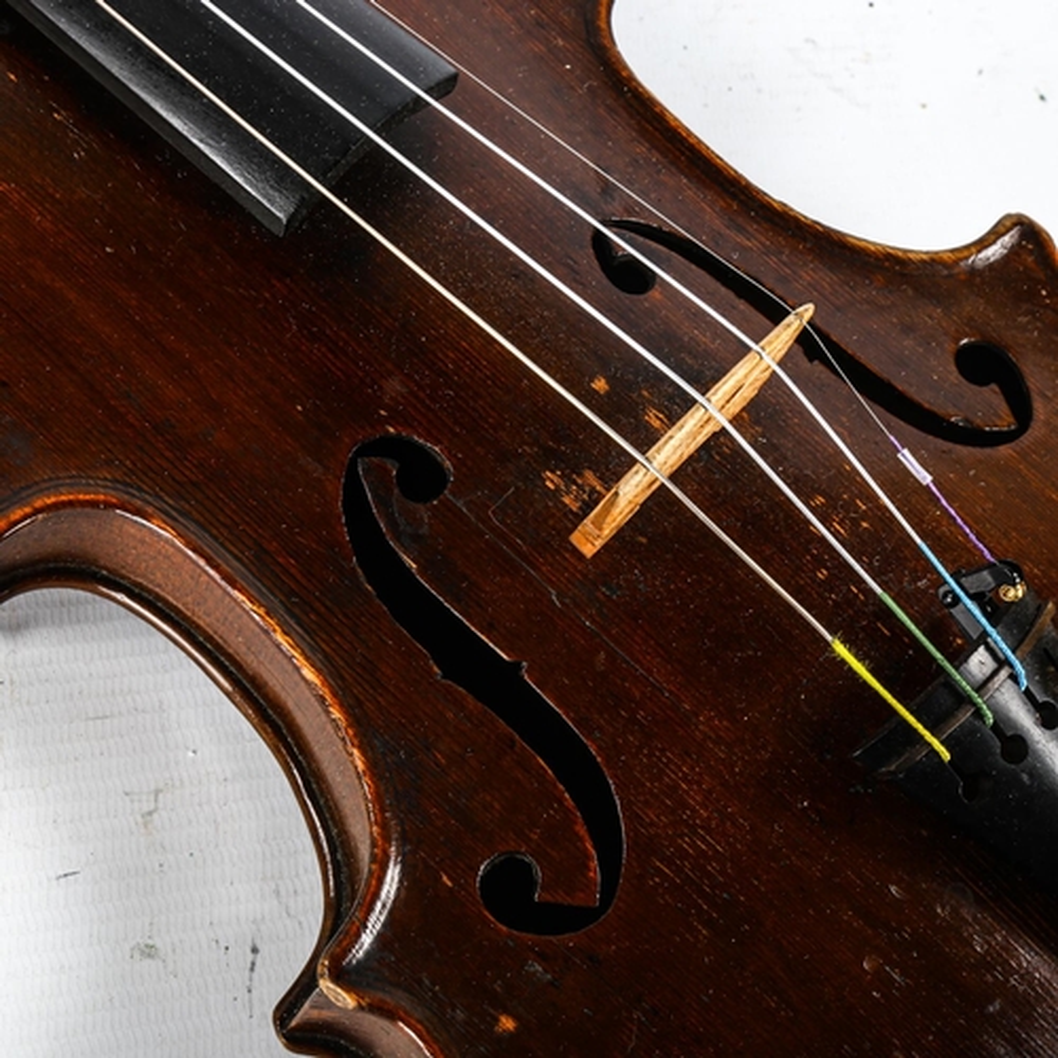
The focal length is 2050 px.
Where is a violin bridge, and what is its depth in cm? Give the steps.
Pixel: (688, 434)
Endpoints: (578, 549), (813, 305)
Span in pixels = √((813 − 578)² + (549 − 305)²) = 339 px
True span ≈ 4.3 cm
Distance from the camera = focal length × true span ÷ span in pixels = 2050 × 4.3 ÷ 339 = 26.0 cm
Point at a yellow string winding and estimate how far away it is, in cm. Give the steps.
Pixel: (887, 697)
Endpoints: (832, 640), (951, 758)
Span in pixels = √((951 − 832)² + (758 − 640)²) = 168 px
True span ≈ 2.1 cm
Distance from the camera = focal length × true span ÷ span in pixels = 2050 × 2.1 ÷ 168 = 25.6 cm
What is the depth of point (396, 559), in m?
0.262
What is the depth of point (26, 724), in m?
0.319
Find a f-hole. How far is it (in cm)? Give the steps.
Pixel: (491, 692)
Endpoints: (365, 447), (593, 921)
Span in pixels = √((593 − 365)² + (921 − 447)²) = 526 px
True span ≈ 6.7 cm
Distance from the camera = focal length × true span ÷ span in pixels = 2050 × 6.7 ÷ 526 = 26.1 cm
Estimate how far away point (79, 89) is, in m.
0.277
